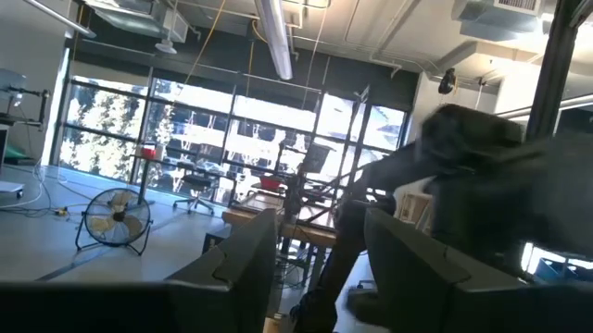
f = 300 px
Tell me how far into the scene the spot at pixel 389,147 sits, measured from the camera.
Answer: around 469.3 cm
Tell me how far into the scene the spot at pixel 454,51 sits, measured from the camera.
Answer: around 397.6 cm
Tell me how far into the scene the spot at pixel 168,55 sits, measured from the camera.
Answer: around 470.7 cm
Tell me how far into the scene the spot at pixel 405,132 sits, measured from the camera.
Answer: around 456.2 cm
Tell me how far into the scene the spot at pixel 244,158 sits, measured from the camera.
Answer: around 470.6 cm
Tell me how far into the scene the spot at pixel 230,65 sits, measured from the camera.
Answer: around 470.7 cm
